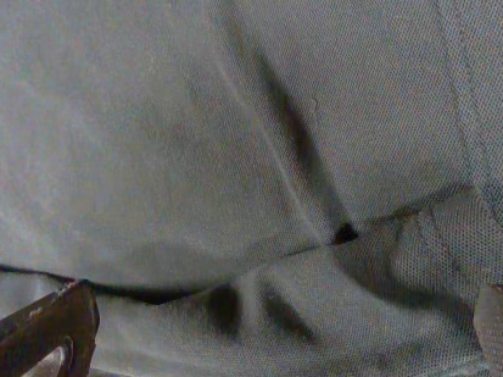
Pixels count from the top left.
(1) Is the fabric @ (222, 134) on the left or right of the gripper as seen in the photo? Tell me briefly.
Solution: The side of the gripper that the fabric @ (222, 134) is on is the left.
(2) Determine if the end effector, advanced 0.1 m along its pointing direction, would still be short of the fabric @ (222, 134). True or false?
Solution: False
